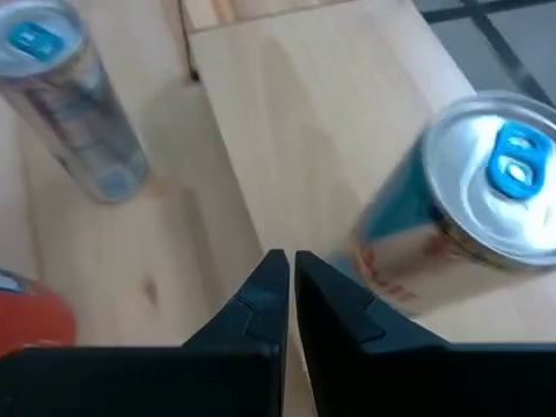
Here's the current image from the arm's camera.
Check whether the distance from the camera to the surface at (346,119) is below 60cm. Yep
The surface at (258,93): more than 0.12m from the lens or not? Yep
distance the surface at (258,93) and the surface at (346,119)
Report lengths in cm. Roughly 6.7cm
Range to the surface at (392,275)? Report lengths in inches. Roughly 5.3in
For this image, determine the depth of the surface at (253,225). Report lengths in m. Roughly 0.237m
